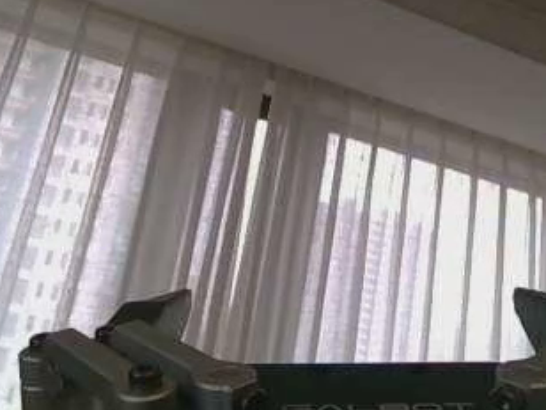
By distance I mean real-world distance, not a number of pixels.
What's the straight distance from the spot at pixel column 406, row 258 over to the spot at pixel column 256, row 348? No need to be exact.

About 0.8 metres apart.

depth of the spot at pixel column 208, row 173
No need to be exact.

The camera is 2.7 metres from the spot at pixel column 208, row 173.

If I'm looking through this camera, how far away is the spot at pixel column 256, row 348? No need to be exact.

The camera is 2.6 metres from the spot at pixel column 256, row 348.

